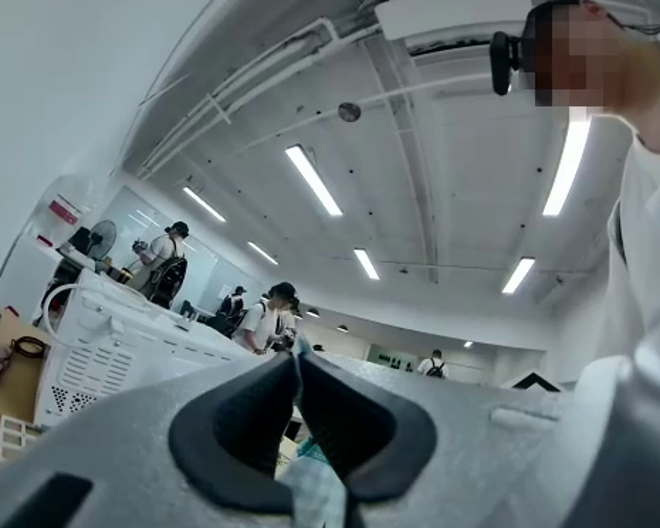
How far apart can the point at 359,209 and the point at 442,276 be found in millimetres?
2608

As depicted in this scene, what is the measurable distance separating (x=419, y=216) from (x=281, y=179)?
102.03 inches

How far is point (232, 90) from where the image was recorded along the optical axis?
1.466m

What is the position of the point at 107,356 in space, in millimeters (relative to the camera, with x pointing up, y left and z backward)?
(-152, 326, -208)

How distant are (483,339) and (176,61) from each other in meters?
6.682

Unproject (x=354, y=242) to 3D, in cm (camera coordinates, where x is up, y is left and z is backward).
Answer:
(51.8, -57.7, -508.3)

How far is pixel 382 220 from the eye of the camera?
160.91 inches

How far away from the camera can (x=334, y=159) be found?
122.33 inches

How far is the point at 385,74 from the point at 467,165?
1.500 metres

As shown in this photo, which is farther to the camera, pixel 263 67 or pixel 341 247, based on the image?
pixel 341 247

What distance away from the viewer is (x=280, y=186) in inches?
161.55

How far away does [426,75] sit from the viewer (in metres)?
1.562

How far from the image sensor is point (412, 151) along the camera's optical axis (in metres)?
2.404

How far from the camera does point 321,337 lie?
5.856 meters

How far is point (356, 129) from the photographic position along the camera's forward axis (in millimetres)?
2514

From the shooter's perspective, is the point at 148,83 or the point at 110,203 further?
the point at 110,203

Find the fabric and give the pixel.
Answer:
(318,503)

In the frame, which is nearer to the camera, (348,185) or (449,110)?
(449,110)
